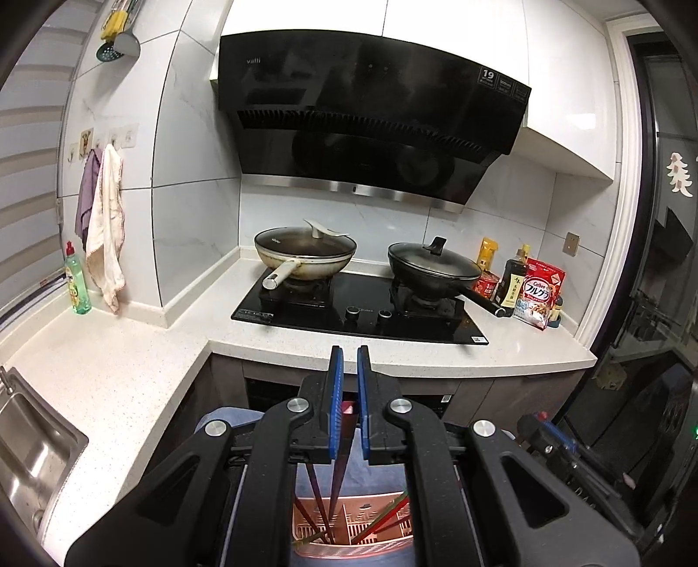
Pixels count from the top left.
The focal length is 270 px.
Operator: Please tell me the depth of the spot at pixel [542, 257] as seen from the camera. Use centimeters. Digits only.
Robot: 110.9
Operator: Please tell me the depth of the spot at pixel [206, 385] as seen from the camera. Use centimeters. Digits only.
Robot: 59.1
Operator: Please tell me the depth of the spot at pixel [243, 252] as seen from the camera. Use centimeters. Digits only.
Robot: 110.6
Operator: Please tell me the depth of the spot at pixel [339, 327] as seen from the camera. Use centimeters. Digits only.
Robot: 72.5
